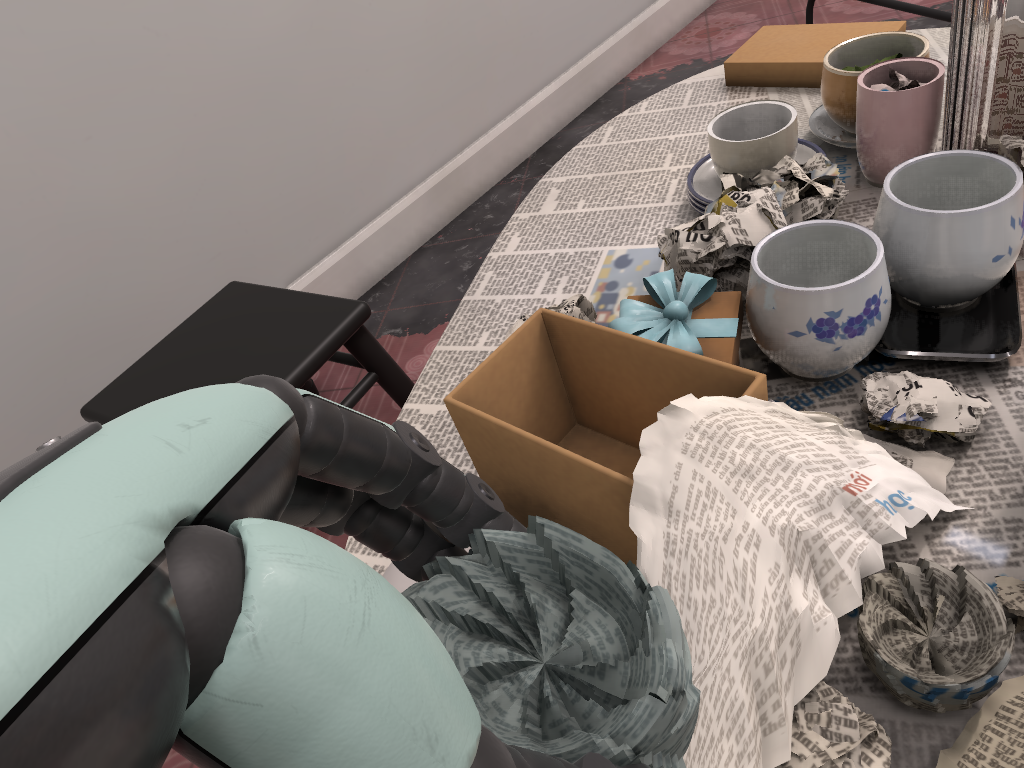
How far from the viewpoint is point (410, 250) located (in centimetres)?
144.0

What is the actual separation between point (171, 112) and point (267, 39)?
0.195m

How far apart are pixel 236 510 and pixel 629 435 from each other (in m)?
0.305

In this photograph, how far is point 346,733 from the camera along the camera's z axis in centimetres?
7.3

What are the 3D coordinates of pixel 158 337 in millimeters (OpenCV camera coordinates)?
(-541, -71, 1132)

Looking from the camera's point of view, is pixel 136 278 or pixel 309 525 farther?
pixel 136 278

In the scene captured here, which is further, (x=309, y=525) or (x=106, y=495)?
(x=309, y=525)

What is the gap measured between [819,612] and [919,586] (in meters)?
0.044

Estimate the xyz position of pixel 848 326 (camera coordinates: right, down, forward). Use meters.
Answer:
(0.155, -0.026, 0.341)

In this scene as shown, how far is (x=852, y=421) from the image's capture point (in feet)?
1.174

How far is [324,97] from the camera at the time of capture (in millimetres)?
1232

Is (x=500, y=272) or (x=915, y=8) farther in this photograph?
(x=915, y=8)

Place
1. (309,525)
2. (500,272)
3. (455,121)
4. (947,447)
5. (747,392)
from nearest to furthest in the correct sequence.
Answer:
(309,525) < (747,392) < (947,447) < (500,272) < (455,121)

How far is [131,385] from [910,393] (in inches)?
33.55

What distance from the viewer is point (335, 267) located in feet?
4.335

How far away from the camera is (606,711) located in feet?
0.432

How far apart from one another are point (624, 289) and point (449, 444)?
0.159 m

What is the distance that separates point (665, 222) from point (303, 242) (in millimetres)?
889

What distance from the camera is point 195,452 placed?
8.5cm

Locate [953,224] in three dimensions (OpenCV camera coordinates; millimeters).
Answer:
(204, -74, 342)

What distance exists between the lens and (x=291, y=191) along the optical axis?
1.233m

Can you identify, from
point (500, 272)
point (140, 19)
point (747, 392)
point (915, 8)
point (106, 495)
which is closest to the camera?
point (106, 495)

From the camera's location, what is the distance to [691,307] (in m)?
0.380
